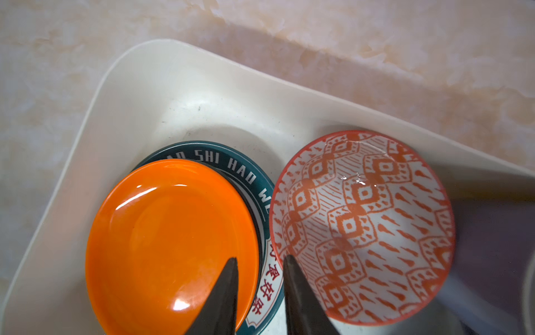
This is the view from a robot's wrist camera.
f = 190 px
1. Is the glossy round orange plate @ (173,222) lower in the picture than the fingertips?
No.
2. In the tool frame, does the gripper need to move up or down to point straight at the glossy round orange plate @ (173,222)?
Down.
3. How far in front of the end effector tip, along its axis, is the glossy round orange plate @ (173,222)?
2.7 inches.
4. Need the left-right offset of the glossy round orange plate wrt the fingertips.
3.0 inches to the left.
